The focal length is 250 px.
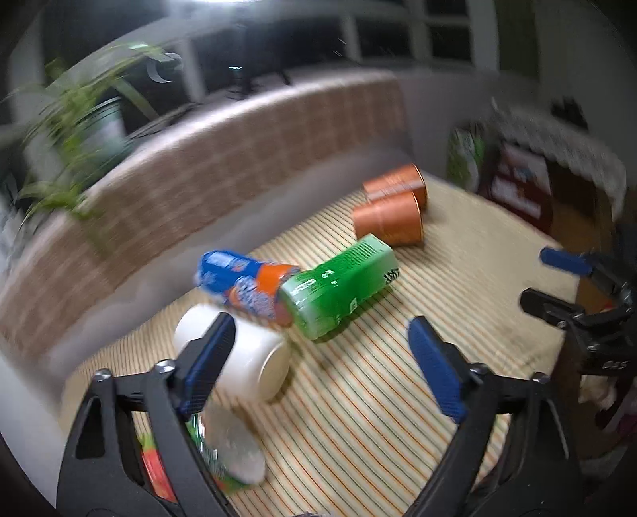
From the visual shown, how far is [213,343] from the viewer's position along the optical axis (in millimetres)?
82

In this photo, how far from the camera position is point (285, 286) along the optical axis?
0.728ft

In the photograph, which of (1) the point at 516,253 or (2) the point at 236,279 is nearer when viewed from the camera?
(2) the point at 236,279

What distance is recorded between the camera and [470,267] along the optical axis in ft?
0.902

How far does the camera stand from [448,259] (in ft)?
0.951

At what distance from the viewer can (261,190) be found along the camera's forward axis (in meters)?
0.350

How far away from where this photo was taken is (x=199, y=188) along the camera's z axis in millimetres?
288

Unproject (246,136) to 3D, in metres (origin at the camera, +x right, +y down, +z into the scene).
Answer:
(-0.097, -0.153, 0.291)

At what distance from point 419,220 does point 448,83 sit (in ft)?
1.744

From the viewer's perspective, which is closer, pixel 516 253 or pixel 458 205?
pixel 516 253

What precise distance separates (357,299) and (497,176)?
25.51 inches

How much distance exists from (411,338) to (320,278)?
0.132 meters

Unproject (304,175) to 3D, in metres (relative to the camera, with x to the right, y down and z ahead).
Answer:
(-0.024, -0.125, 0.388)

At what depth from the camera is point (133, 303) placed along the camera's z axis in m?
0.295

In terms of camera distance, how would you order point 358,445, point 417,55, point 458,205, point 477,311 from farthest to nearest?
point 417,55
point 458,205
point 477,311
point 358,445

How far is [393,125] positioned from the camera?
43.7 centimetres

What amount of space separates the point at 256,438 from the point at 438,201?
1.381 ft
